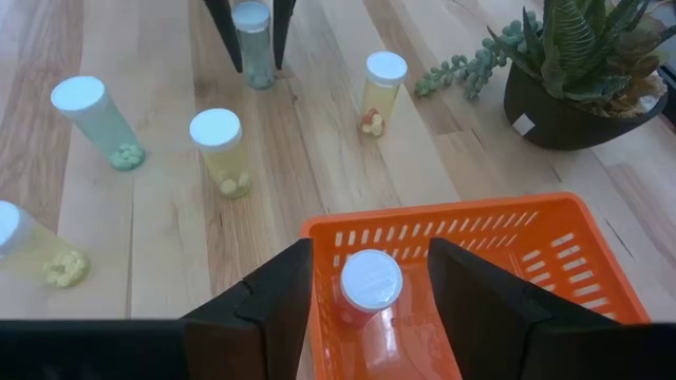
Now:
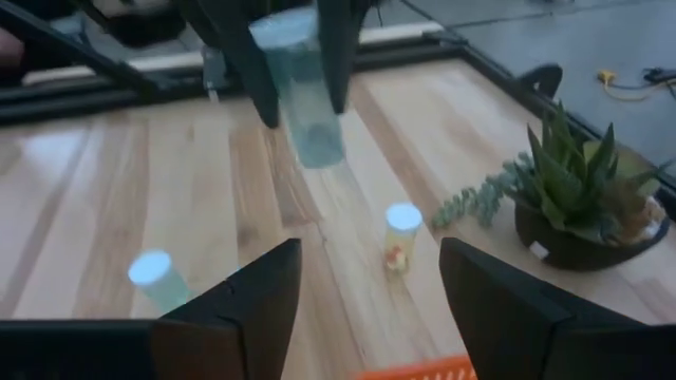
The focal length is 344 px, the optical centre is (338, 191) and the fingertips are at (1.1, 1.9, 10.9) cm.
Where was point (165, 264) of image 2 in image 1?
[98, 91]
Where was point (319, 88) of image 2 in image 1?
out of view
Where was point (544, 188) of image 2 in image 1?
[552, 40]
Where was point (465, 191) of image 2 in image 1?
[455, 59]
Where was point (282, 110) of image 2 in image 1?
out of view
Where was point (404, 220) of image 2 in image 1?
[386, 69]
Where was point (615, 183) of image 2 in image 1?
[633, 37]
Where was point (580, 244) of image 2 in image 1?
[570, 115]
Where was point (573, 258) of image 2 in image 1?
[557, 134]
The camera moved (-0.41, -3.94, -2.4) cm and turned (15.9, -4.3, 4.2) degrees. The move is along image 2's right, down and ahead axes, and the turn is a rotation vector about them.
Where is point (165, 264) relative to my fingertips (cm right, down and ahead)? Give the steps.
Match in image 1: (98, 91)
Lens distortion: small
With the camera's turn undone = (98, 91) rotated by (-15.9, 4.3, -4.2) degrees = (139, 207)
Shift in y = 207 - 264 = -57 px
Pixels from centre = 207 - 191 = 16 px
Depth = (focal length * move down - pixels from centre * move ahead) / shift = (344 * (-3.94) - 16 * (-2.4)) / (-57) = (-1355.36 - (-38.4)) / (-57) = -1316.96 / (-57) = 23.1 cm
Right of the camera: about -11.7 cm
Down from the camera: about 5.0 cm
From the fingertips = (right, down, depth) - fingertips = (-11.7, 5.0, 23.1) - (1.1, 1.9, 10.9) = (-12.8, 3.1, 12.2) cm
If I closed now, would that point be between the fingertips? no
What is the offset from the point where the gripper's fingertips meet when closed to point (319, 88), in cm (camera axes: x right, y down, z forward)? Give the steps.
Match in image 1: out of view, so can't triangulate
Depth: about 13.6 cm
Right of the camera = (x - centre x) * depth / focal length = (319 - 338) * 13.6 / 344 = -0.8 cm
Down from the camera = (y - centre y) * depth / focal length = (88 - 191) * 13.6 / 344 = -4.1 cm
From the fingertips = (right, down, depth) - fingertips = (-0.8, -4.1, 13.6) - (1.1, 1.9, 10.9) = (-1.9, -6.0, 2.7) cm
If I closed now, would that point be between the fingertips? no
